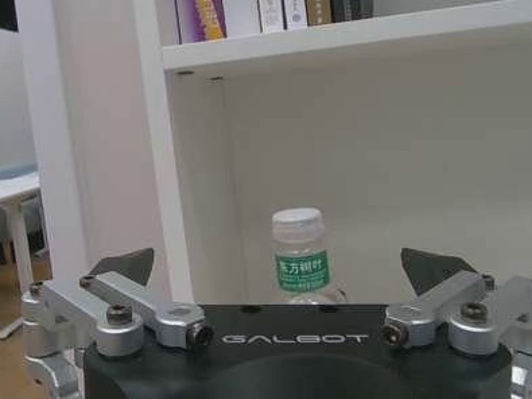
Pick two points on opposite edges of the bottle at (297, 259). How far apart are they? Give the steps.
Actual span ≈ 4.1 cm
Opposite edges: (276, 266), (326, 252)
Apparent span = √((326 − 276)² + (266 − 252)²) = 52 px
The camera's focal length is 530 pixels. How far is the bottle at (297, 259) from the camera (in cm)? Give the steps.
Depth = focal length × actual span / apparent span = 530 × 4.1 / 52 = 41.8 cm
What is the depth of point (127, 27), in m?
0.677
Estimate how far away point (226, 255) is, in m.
0.579
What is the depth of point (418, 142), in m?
0.633
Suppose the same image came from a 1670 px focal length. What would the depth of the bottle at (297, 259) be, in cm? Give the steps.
Depth = focal length × actual span / apparent span = 1670 × 4.1 / 52 = 131.7 cm
